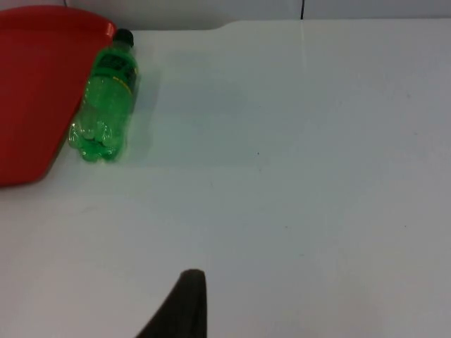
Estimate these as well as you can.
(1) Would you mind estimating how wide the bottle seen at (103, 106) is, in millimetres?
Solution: 64
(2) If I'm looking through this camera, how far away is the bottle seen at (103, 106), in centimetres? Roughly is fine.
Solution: 53
